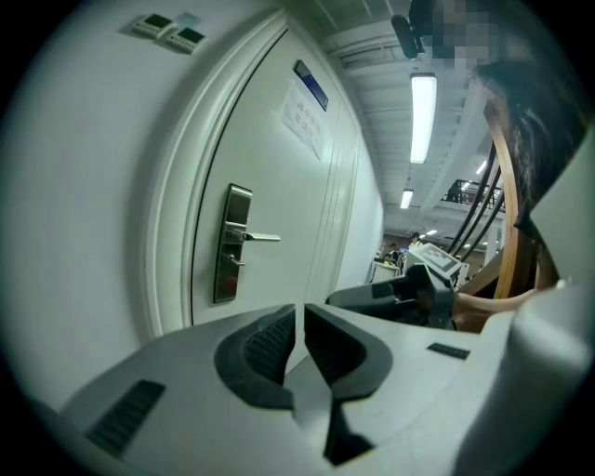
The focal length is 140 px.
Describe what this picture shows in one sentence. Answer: A wide-angle view over a gripper with dark jaws shows a closed white door with a metal handle, with an indoor space and hanging lights off to the right.
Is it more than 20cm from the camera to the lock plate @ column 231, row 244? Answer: Yes.
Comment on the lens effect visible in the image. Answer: Fisheye distortion with dark corners.
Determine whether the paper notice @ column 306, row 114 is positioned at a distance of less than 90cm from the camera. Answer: Yes.
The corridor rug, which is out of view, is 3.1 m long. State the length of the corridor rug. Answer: 3.1 m
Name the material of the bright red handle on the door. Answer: The handle is silver, not red; it looks metal.
